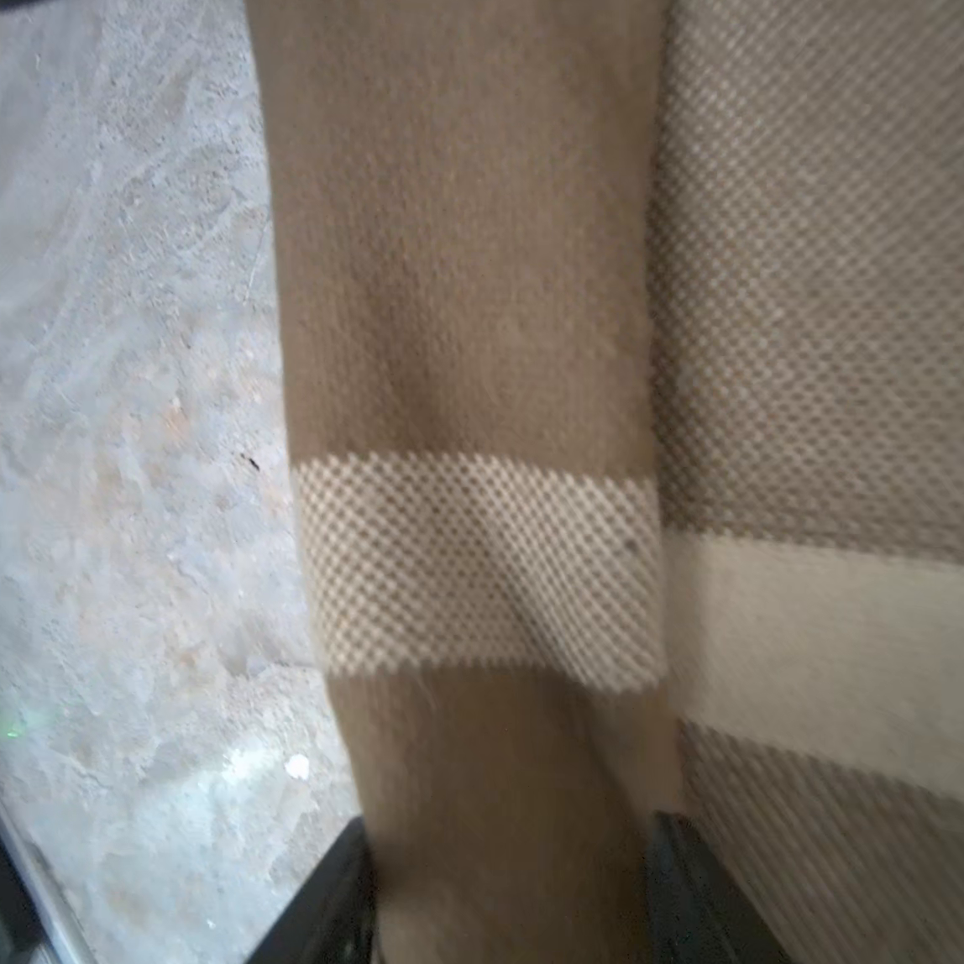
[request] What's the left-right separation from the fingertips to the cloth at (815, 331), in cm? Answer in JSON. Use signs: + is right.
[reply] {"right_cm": 4.7}
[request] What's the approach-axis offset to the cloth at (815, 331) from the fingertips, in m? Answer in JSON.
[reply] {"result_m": 0.031}
